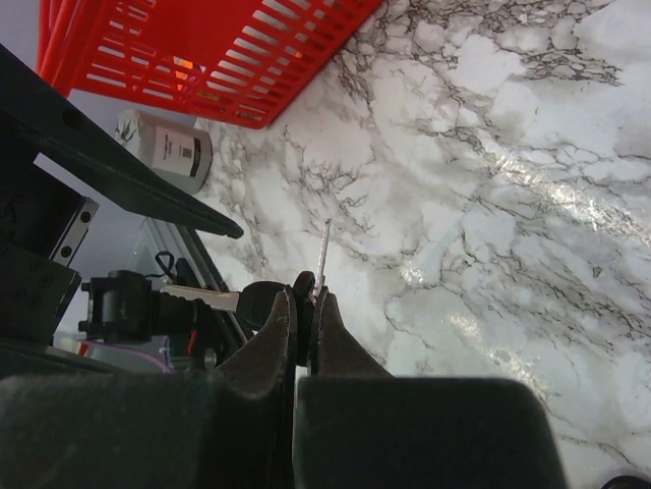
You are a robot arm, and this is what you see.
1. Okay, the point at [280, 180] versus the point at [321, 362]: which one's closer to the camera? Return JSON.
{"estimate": "point at [321, 362]"}
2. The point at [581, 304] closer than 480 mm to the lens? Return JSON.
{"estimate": true}
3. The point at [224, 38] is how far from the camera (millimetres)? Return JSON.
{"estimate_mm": 371}
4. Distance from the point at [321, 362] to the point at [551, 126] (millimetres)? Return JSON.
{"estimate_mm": 267}
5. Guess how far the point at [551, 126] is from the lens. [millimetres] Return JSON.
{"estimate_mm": 272}
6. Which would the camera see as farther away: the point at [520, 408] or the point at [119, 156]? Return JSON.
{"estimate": "point at [119, 156]"}
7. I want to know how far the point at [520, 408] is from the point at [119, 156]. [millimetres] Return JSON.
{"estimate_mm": 177}
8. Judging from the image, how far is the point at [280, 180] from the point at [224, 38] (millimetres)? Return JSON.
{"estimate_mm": 167}
